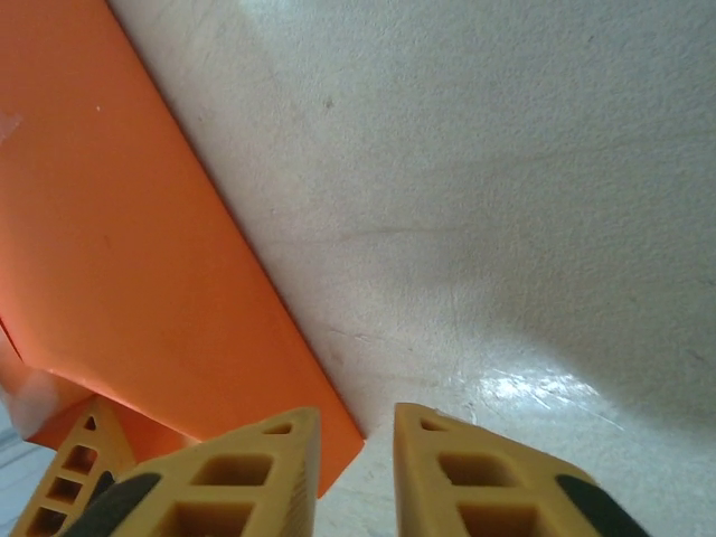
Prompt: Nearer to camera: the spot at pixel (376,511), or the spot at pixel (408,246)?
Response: the spot at pixel (408,246)

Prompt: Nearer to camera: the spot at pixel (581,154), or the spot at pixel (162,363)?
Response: the spot at pixel (581,154)

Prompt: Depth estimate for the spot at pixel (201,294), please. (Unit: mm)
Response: 137 millimetres

